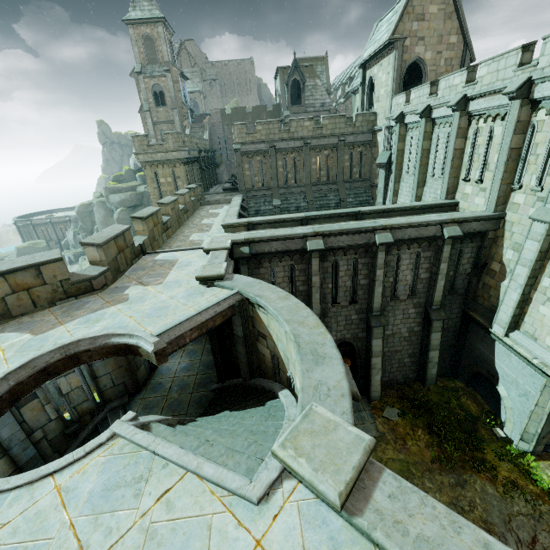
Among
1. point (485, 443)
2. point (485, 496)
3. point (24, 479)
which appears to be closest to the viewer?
point (24, 479)

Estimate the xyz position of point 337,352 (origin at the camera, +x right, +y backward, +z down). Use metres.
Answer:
(1.20, -5.29, 1.49)

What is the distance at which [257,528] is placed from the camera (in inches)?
119

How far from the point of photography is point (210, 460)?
3.90m

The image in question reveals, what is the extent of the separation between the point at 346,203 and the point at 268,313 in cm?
2222

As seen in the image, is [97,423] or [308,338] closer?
[308,338]

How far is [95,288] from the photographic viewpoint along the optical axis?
8.81m

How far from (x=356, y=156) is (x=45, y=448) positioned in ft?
94.1

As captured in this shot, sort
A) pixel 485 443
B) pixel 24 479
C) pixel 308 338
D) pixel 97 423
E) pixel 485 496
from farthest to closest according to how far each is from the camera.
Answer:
pixel 485 443 → pixel 485 496 → pixel 97 423 → pixel 308 338 → pixel 24 479

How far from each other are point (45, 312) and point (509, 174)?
61.1 ft

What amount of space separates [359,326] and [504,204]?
8.95 m

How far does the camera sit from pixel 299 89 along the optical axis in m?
47.8

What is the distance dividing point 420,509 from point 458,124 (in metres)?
17.8

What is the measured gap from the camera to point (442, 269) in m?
13.8

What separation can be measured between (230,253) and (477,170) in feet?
44.5

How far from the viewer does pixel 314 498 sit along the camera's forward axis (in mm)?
3246

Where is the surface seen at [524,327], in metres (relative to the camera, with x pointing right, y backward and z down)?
(11.08, -12.20, 2.35)

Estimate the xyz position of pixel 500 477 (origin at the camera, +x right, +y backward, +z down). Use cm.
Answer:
(973, -1186, 873)

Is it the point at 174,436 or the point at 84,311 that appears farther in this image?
the point at 84,311

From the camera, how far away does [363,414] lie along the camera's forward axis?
15.5 metres

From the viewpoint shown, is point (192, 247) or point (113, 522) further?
point (192, 247)

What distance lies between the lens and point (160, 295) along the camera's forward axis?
843 cm

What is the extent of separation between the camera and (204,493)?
338 cm
